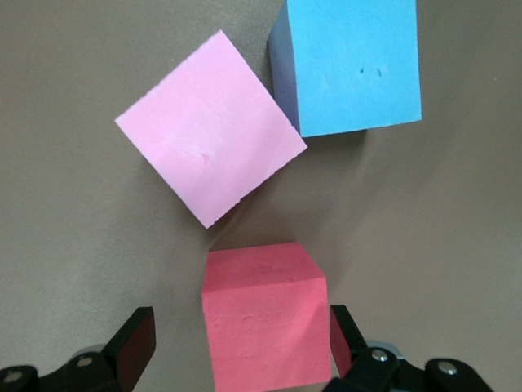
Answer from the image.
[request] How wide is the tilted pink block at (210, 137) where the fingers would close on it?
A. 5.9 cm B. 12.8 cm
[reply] A
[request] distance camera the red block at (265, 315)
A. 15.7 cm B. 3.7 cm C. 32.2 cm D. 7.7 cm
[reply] A
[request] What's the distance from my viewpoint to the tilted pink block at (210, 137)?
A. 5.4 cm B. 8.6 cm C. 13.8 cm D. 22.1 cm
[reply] C
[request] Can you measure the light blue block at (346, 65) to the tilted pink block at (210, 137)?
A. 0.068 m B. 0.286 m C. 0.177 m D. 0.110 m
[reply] A
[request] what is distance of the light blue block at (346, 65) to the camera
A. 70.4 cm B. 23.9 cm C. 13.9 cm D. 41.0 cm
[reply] C
